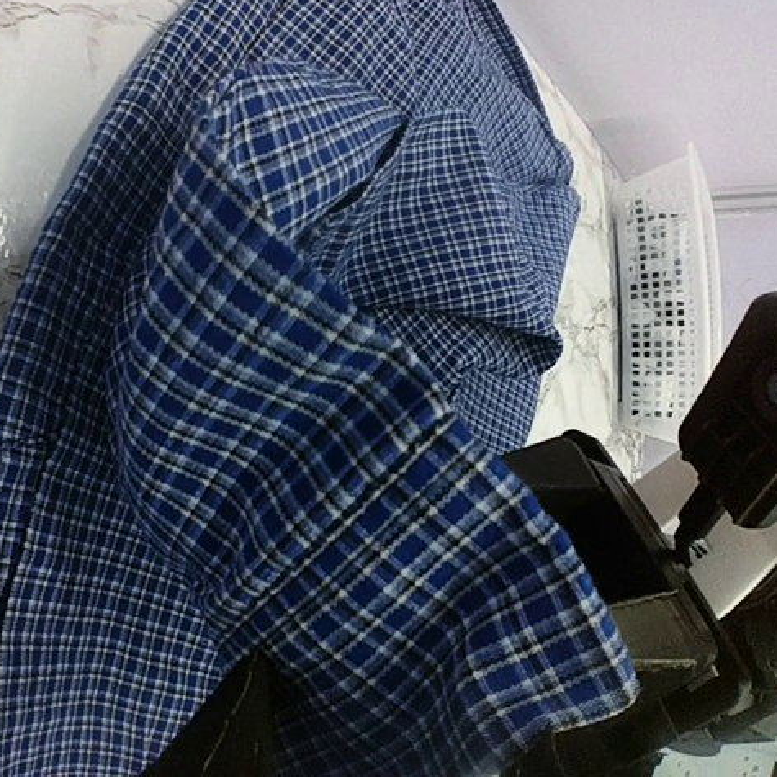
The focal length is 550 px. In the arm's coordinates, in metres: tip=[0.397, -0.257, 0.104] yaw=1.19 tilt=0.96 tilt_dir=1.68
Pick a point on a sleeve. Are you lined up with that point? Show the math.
Sleeve: at (347, 538)
Spot straight below the gripper: (148, 572)
Error right in the image ≈ -0.010 m, ignoring height (the point only appears right of the landing spot because of the viewpoint)
Error up in the image ≈ 0.031 m
Image right, in the arm's axes = (cos(yaw), sin(yaw)) = (cos(1.19), sin(1.19)) = (0.372, 0.928)
Image up, in the arm's axes = (-sin(yaw), cos(yaw)) = (-0.928, 0.372)
Move = error right · image right + error up · image up = -0.010 · (0.372, 0.928) + 0.031 · (-0.928, 0.372) = (-0.032, 0.002) m
New position = tip + move = (0.397, -0.257) + (-0.032, 0.002) = (0.365, -0.255) m
Distance to move = √((-0.032)² + 0.002²) = 0.032 m
Lined up (within 0.02 m)? 0.032 ≥ 0.02, so no
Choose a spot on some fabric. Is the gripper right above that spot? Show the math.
Fabric: at (278, 342)
Spot straight below the gripper: (148, 572)
Error right in the image ≈ -0.017 m, ignoring height (the point only appears right of the landing spot because of the viewpoint)
Error up in the image ≈ 0.061 m
Image right, in the arm's axes = (cos(yaw), sin(yaw)) = (cos(1.19), sin(1.19)) = (0.372, 0.928)
Image up, in the arm's axes = (-sin(yaw), cos(yaw)) = (-0.928, 0.372)
Move = error right · image right + error up · image up = -0.017 · (0.372, 0.928) + 0.061 · (-0.928, 0.372) = (-0.063, 0.007) m
New position = tip + move = (0.397, -0.257) + (-0.063, 0.007) = (0.334, -0.250) m
Distance to move = √((-0.063)² + 0.007²) = 0.063 m
Lined up (within 0.02 m)? 0.063 ≥ 0.02, so no
